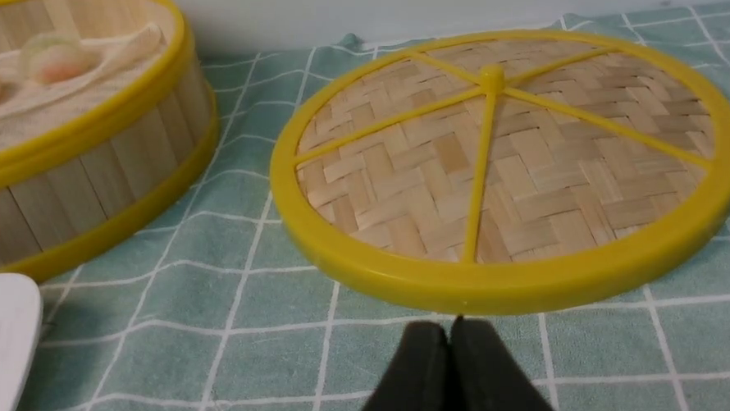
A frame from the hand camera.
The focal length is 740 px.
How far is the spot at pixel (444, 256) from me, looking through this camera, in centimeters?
33.4cm
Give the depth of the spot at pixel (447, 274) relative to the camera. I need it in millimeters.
326mm
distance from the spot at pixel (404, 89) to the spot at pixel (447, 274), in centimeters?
15.7cm
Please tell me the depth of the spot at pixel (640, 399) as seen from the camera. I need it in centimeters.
27.6cm
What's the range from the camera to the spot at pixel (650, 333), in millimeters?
299mm
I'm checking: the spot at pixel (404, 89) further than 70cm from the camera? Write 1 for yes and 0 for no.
0
